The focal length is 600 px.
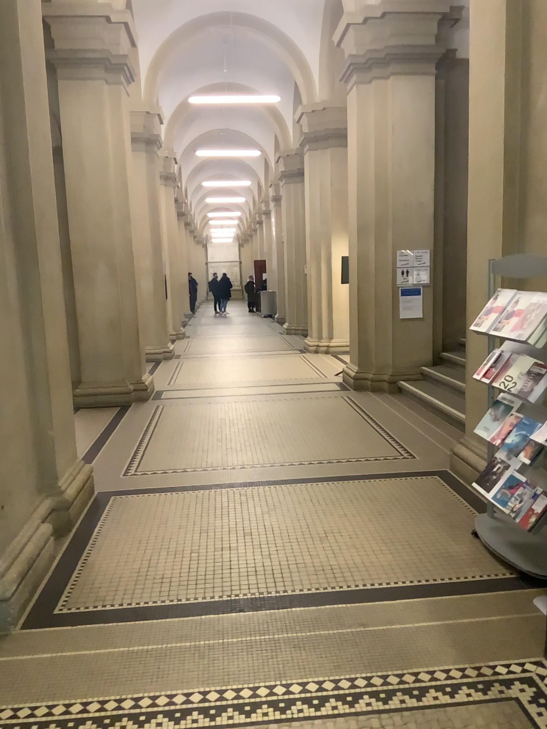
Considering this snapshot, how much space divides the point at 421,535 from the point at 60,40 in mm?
4011

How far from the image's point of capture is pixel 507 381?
3.19m

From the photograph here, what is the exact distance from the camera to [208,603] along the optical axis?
2.86m

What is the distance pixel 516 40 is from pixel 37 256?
321 centimetres

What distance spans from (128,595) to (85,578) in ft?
1.04

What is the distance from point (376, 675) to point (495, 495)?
1361mm

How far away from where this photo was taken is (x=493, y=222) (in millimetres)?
4059

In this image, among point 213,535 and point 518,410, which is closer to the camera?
point 518,410

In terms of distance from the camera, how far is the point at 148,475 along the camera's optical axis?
15.5 ft

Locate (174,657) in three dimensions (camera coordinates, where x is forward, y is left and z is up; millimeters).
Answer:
(2463, 402, -1231)

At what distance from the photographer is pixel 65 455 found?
3980mm

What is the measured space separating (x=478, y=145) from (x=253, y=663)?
3.57 meters

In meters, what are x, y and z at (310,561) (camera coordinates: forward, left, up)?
(3.27, -0.21, -1.11)

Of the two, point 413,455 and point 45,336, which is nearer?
point 45,336

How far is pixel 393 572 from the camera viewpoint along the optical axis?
3111mm

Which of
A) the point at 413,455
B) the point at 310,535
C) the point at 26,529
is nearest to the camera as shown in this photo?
the point at 26,529

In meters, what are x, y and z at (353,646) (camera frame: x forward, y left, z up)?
(2.50, -0.34, -1.20)

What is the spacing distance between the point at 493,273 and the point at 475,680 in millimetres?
2528

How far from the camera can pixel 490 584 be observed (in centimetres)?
295

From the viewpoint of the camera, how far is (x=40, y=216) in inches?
144

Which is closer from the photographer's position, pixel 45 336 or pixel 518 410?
pixel 518 410

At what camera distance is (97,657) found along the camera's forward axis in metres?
2.48

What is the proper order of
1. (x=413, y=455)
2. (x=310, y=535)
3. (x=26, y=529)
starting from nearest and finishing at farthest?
(x=26, y=529) < (x=310, y=535) < (x=413, y=455)
